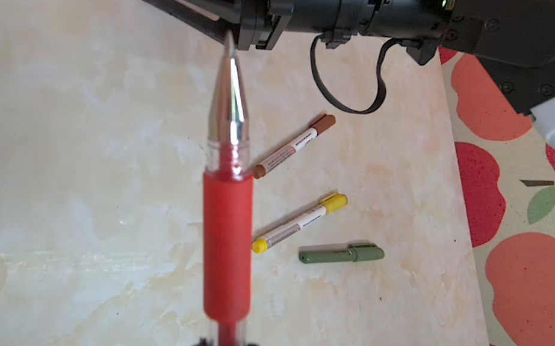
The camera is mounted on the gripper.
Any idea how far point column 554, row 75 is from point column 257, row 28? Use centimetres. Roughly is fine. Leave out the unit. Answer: 16
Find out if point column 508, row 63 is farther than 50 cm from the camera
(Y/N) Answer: N.
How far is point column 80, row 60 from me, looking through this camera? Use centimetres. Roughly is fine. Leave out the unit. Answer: 24
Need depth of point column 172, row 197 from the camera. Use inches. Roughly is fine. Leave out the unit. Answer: 11
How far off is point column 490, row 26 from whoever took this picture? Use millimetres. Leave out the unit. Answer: 229
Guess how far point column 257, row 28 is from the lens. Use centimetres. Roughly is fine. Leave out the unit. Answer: 25
